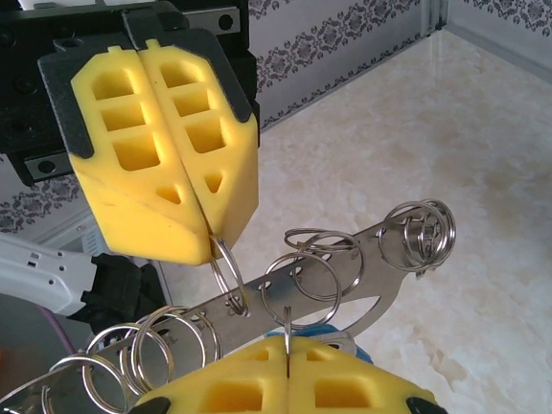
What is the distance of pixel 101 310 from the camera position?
449 millimetres

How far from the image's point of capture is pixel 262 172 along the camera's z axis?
0.68 m

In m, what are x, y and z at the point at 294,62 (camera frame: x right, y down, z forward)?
(0.038, -0.289, 0.757)

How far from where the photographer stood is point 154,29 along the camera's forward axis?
0.12 metres

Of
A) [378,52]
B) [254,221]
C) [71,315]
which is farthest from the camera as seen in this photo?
[378,52]

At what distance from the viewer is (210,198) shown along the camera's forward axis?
0.10 metres

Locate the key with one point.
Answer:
(350, 341)

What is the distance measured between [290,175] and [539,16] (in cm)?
48.8

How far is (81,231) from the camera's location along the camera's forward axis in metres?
0.74

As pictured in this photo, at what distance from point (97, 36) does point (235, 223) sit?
7.6cm

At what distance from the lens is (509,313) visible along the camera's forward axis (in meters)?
0.43

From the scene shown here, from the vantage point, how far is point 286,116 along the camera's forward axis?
0.82 metres

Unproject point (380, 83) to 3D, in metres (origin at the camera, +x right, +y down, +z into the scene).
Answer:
(0.203, -0.239, 0.726)

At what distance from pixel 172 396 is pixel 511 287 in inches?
19.31

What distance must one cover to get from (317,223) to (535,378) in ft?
1.08

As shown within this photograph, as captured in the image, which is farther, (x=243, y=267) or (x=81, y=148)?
(x=243, y=267)

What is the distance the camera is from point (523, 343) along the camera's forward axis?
16.00 inches

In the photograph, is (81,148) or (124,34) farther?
(124,34)
